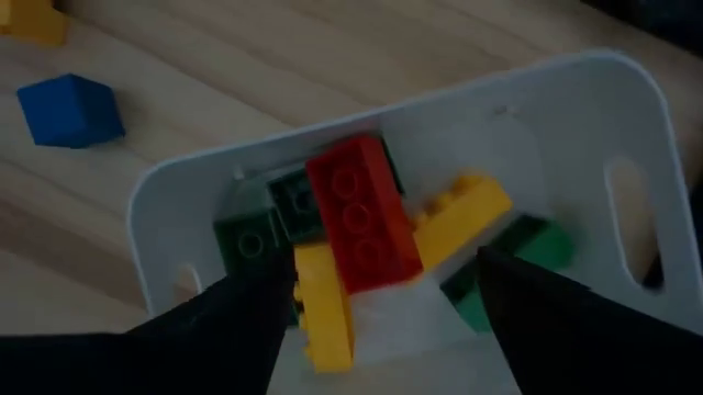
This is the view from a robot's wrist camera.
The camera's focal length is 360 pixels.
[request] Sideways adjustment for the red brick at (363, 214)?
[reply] Left 0.7 centimetres.
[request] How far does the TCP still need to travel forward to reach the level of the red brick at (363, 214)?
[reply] About 5.0 centimetres.
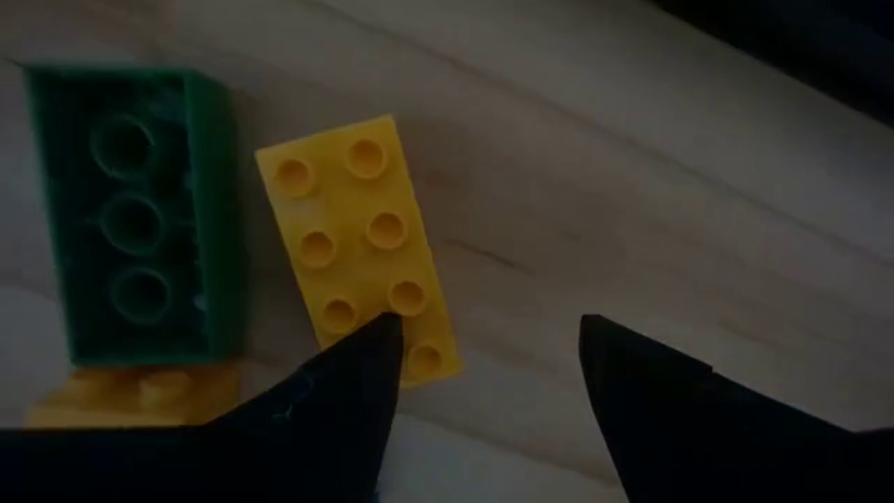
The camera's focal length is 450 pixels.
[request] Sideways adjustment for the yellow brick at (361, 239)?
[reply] Left 3.0 centimetres.
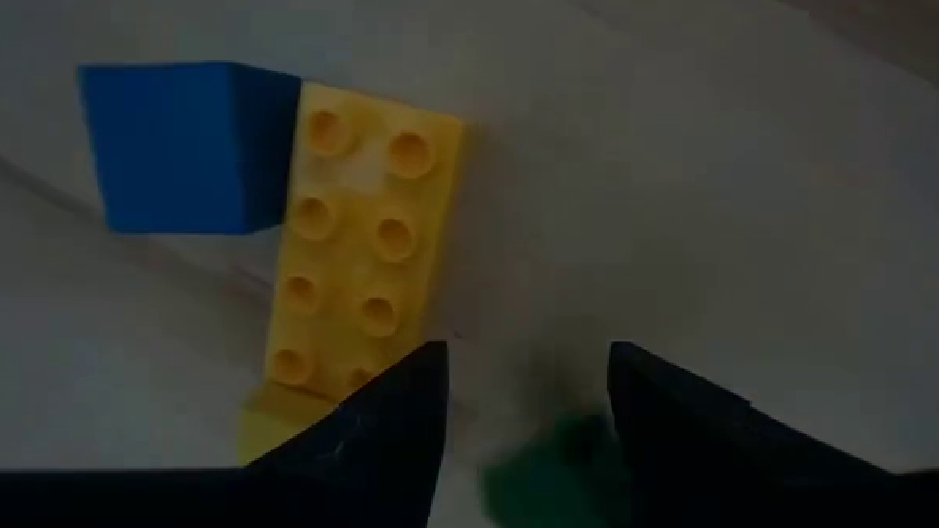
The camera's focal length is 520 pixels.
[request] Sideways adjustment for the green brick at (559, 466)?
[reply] Right 0.8 centimetres.
